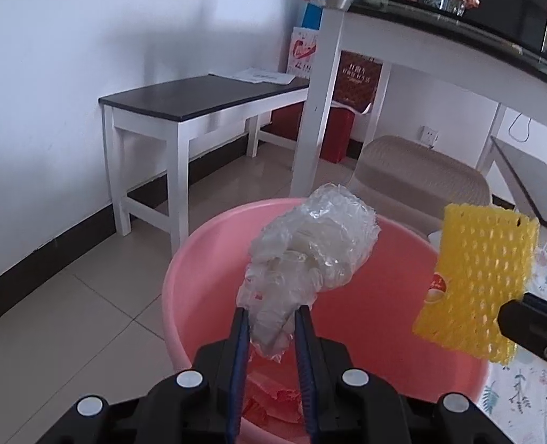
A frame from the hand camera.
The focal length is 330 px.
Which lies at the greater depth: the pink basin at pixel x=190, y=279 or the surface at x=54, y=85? Farther: the surface at x=54, y=85
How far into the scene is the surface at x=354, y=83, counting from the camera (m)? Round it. 1.51 m or so.
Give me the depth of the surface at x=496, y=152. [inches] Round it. Somewhere near 43 in.
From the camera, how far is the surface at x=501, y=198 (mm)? Its depth is about 1563 mm.
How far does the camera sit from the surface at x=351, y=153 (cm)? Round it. 181 cm, roughly.
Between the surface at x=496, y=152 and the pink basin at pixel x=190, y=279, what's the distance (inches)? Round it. Roughly 52 in.
